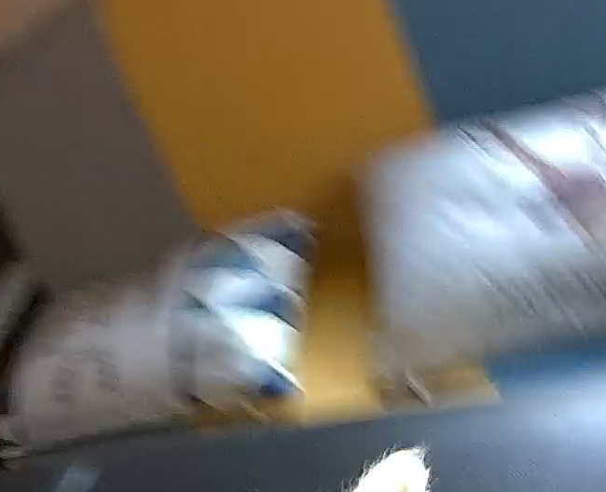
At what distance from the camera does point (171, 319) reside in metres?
0.76

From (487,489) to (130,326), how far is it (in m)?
0.61

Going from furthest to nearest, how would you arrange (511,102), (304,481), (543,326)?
(511,102), (543,326), (304,481)

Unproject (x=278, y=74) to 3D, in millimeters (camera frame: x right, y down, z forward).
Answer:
(-38, -258, 823)

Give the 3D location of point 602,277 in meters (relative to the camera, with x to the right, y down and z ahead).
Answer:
(0.313, 0.017, 0.549)

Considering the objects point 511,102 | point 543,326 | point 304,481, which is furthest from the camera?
point 511,102

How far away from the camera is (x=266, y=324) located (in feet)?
2.44

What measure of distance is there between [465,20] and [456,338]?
456mm

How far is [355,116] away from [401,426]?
562 mm

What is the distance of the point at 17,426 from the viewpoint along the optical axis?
0.79 m

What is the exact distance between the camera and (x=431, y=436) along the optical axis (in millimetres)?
348

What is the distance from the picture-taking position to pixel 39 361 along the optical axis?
2.771 feet

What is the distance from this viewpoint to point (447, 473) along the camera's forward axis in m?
0.32

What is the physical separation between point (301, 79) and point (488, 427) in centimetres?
61.5

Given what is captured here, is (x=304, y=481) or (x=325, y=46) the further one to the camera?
(x=325, y=46)

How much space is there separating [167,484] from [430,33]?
2.184ft

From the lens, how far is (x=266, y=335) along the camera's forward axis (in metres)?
0.73

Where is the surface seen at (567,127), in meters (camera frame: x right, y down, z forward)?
(0.334, -0.176, 0.691)

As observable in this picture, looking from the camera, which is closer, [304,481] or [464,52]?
[304,481]

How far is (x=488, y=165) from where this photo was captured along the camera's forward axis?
692 mm

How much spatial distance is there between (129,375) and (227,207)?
0.33 meters

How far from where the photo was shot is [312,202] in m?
0.90
